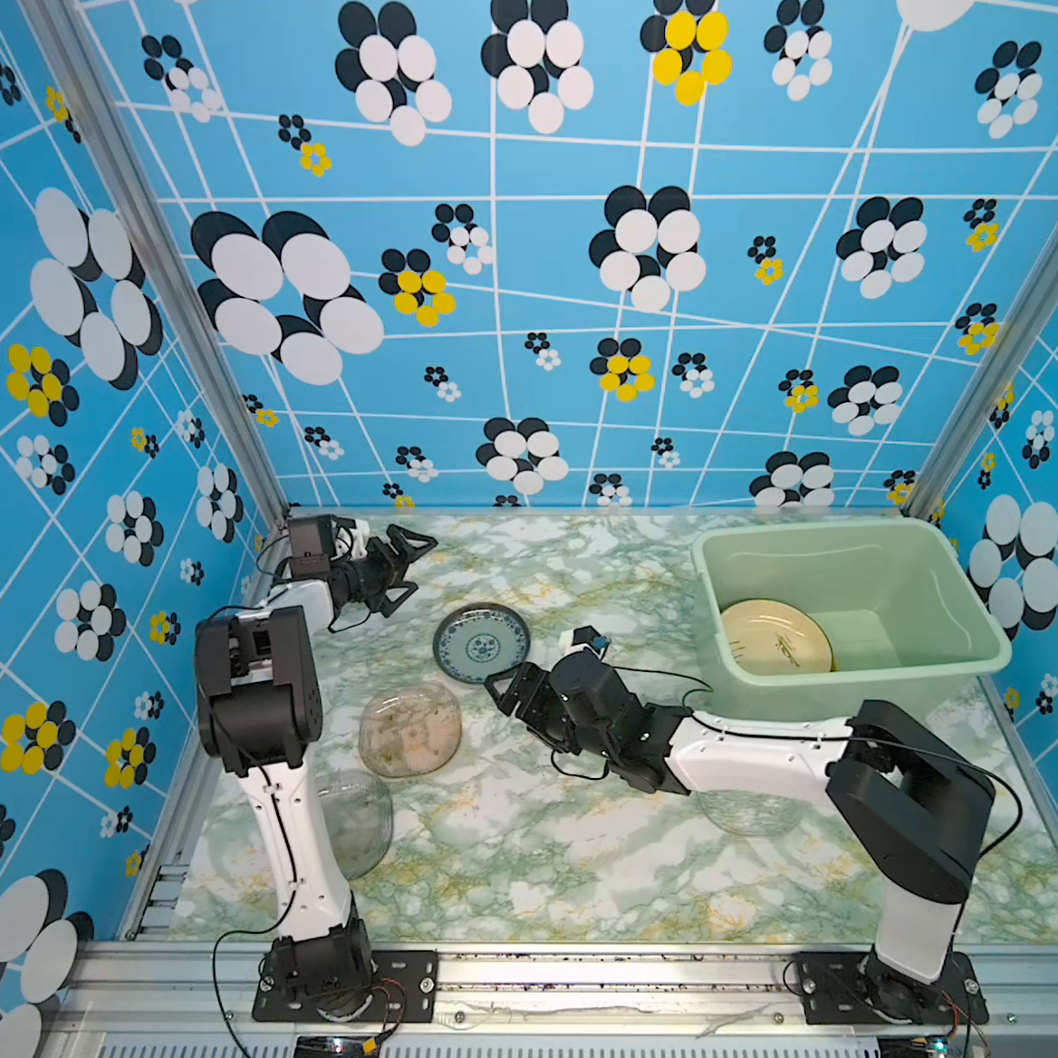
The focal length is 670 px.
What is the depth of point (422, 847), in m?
0.854
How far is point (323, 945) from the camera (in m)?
0.651
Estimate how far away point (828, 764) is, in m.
0.506
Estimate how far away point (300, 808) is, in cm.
60.7
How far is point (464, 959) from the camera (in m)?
0.783
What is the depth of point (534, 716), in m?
0.771
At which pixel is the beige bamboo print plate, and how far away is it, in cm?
(765, 635), 101.3 cm
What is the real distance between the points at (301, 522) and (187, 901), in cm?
48.6
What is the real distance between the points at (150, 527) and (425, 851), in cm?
56.9
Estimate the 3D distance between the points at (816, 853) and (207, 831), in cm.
79.0
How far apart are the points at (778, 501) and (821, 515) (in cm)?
8.0
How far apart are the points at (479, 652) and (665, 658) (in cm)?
28.9
